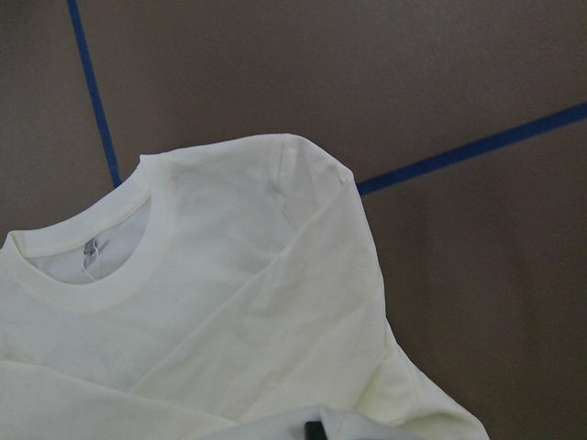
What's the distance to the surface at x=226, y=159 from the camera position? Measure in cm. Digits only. 35.4
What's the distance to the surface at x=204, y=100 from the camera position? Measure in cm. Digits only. 36.5
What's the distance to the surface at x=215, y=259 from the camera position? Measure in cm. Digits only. 35.0
